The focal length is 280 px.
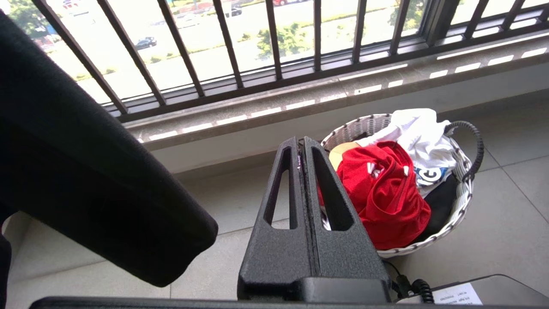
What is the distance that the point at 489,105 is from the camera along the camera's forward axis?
1.068 metres

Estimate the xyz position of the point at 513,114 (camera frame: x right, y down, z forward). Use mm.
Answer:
(949, -166, 1084)

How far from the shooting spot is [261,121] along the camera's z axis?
90.1 centimetres

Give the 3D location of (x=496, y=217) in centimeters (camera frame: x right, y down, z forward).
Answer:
(71.4, 19.4, 87.6)

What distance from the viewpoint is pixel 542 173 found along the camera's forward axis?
942mm

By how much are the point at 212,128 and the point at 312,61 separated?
388 millimetres

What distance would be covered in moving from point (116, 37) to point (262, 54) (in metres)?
0.405

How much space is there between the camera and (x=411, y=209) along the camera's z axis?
54.5cm

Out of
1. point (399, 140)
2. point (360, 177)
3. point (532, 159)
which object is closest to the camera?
point (360, 177)

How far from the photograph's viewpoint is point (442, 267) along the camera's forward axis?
2.684 ft

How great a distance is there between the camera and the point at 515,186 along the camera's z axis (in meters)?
0.929

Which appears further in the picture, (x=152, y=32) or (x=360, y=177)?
(x=152, y=32)

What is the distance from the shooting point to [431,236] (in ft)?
1.810

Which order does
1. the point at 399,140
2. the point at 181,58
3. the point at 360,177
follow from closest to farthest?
the point at 360,177 < the point at 399,140 < the point at 181,58

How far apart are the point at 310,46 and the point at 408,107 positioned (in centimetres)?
42.2

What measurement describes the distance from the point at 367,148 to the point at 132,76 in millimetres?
718

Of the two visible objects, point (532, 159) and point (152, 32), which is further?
point (532, 159)

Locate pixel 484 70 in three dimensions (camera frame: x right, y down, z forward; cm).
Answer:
(69.1, -28.1, 89.6)

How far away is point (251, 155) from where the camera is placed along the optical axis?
105.0cm

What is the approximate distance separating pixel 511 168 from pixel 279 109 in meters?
0.845

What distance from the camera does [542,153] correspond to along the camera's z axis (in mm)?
981

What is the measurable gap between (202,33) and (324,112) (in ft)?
1.457

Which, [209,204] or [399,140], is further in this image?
[209,204]
